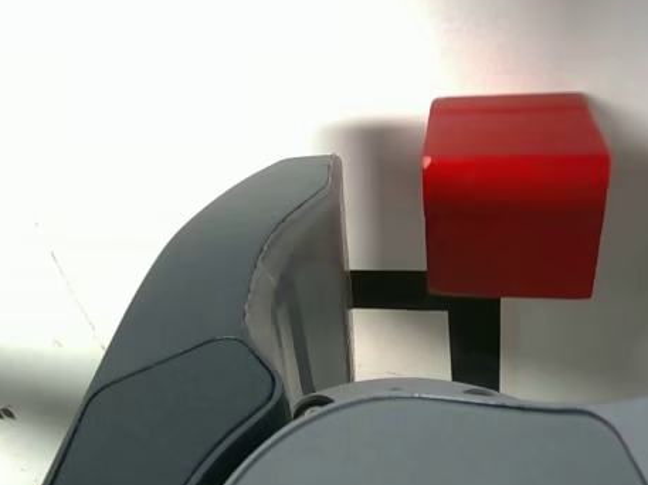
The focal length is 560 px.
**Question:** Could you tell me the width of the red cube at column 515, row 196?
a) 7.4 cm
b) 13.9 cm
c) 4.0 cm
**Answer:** c

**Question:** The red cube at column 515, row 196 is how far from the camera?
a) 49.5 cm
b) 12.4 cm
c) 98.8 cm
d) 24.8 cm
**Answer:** b

